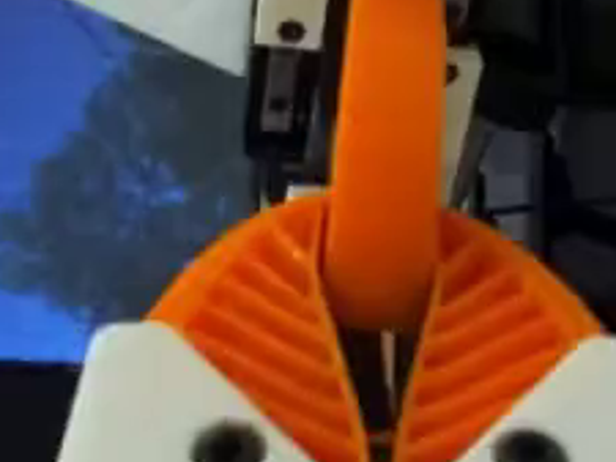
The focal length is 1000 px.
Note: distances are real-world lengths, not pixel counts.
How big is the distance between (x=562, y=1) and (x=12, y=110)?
2.340 m

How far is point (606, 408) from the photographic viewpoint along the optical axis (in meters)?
0.116

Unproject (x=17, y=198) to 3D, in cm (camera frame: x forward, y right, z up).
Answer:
(253.6, -72.4, 8.5)

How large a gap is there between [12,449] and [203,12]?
1.745m

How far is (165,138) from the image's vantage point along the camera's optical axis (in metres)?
2.596

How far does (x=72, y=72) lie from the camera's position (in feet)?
8.542

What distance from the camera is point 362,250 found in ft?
0.458

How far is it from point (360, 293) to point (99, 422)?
41 mm

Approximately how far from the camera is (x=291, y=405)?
0.122 meters

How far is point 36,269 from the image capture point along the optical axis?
2516 mm

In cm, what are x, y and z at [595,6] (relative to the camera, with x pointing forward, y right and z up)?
(40.3, 11.8, 9.2)

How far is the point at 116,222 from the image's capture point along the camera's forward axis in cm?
254.9

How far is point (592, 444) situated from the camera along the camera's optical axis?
0.367 ft

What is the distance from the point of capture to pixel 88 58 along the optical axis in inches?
102.89

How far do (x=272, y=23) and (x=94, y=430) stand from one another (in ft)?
0.585

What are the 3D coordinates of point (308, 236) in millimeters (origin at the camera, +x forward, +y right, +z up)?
(144, 0, -1)
